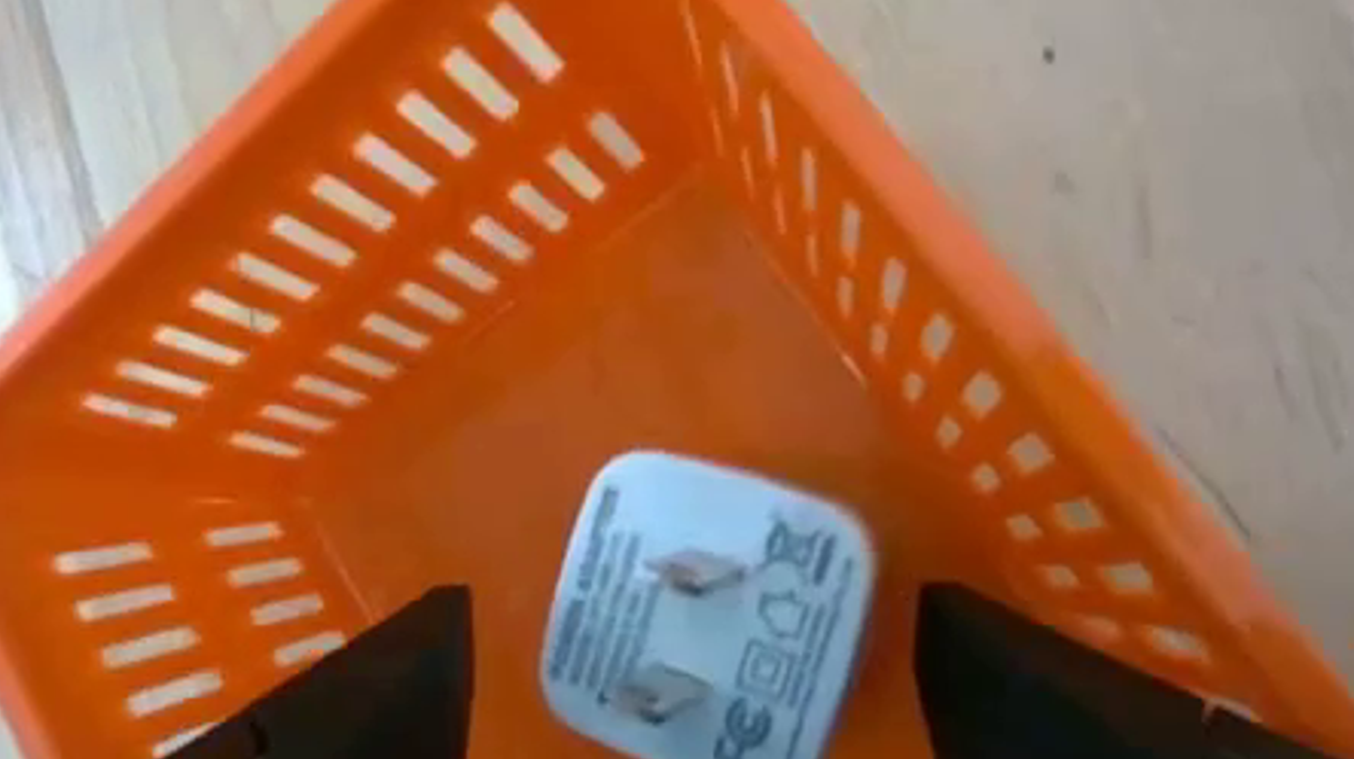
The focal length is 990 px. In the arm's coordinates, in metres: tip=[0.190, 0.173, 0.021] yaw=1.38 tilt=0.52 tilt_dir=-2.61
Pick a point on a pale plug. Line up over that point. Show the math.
Pale plug: pixel (702, 620)
Spot straight below the gripper: (706, 628)
Offset right in the image ≈ 0.001 m
Offset up in the image ≈ 0.001 m
Image right, in the arm's axes = (cos(yaw), sin(yaw)) = (cos(1.38), sin(1.38)) = (0.190, 0.982)
Image up, in the arm's axes = (-sin(yaw), cos(yaw)) = (-0.982, 0.190)
Move = offset right × image right + offset up × image up = 0.001 × (0.190, 0.982) + 0.001 × (-0.982, 0.190) = (-0.001, 0.001) m
Goal = tip + move = (0.190, 0.173) + (-0.001, 0.001) = (0.189, 0.174) m
Length of the move = √((-0.001)² + 0.001²) = 0.001 m
Lined up before moving (within 0.02 m)? 0.001 < 0.02, so yes
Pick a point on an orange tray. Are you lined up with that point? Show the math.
Orange tray: pixel (221, 376)
Spot straight below the gripper: (706, 628)
Offset right in the image ≈ -0.067 m
Offset up in the image ≈ 0.030 m
Image right, in the arm's axes = (cos(yaw), sin(yaw)) = (cos(1.38), sin(1.38)) = (0.190, 0.982)
Image up, in the arm's axes = (-sin(yaw), cos(yaw)) = (-0.982, 0.190)
Move = offset right × image right + offset up × image up = -0.067 × (0.190, 0.982) + 0.030 × (-0.982, 0.190) = (-0.042, -0.060) m
Goal = tip + move = (0.190, 0.173) + (-0.042, -0.060) = (0.148, 0.113) m
Length of the move = √((-0.042)² + (-0.060)²) = 0.073 m
Lined up (within 0.02 m)? 0.073 ≥ 0.02, so no
